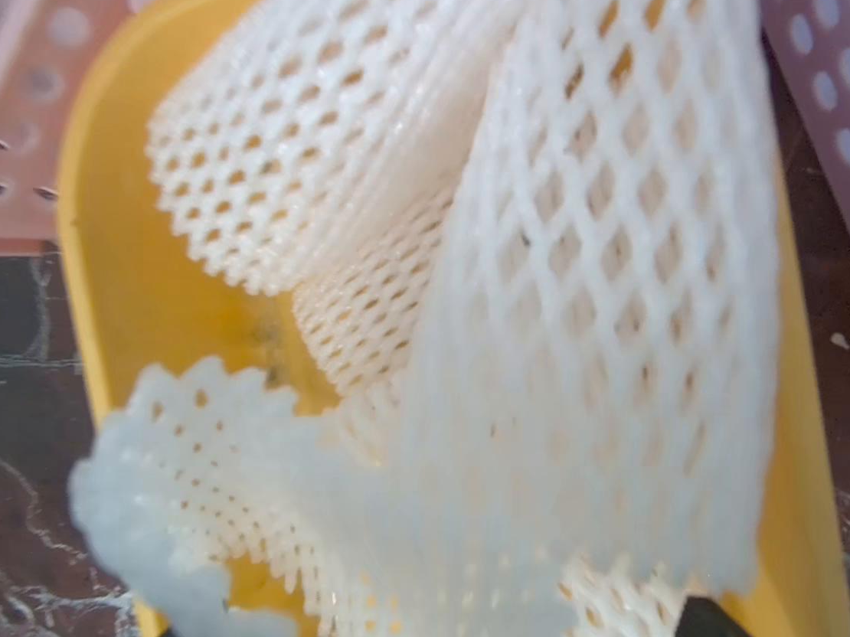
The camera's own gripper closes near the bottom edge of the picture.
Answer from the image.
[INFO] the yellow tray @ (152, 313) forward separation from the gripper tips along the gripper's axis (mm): 75
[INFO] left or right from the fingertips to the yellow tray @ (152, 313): left
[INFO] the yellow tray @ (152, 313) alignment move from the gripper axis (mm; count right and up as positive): [-88, 24]
